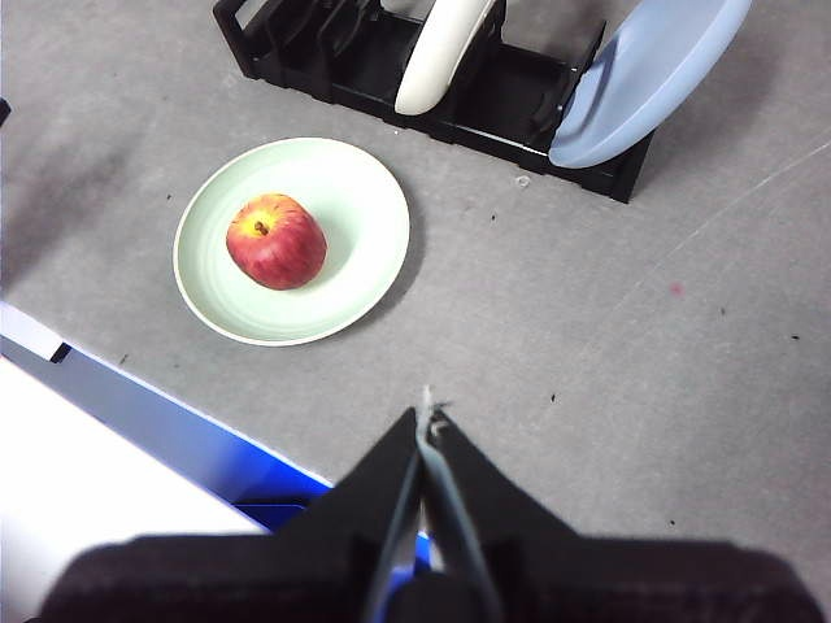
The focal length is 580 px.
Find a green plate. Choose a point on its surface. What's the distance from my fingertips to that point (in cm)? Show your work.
Where the fingertips would meet: at (425, 422), depth ≈ 13.4 cm
Green plate: at (356, 200), depth ≈ 51.8 cm
Ahead = object depth - fingertip depth = 51.8 - 13.4 = 38.4 cm
Right of the fingertips ≈ -6.1 cm
Down from the fingertips ≈ -12.3 cm
Distance = √(ahead² + right² + down²) = √(38.4² + (-6.1)² + (-12.3)²) = 40.8 cm
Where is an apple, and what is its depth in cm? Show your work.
Position in the image: (275, 240)
Edges: (241, 208), (311, 278)
Size in pixels = √((311 - 241)² + (278 - 208)²) = 99 px
Actual size ≈ 7.5 cm
Distance = focal length · actual size / size in pixels = 580 · 7.5 / 99 = 43.9 cm
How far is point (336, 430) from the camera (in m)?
0.446
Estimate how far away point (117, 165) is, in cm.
56.4
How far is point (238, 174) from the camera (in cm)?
52.5
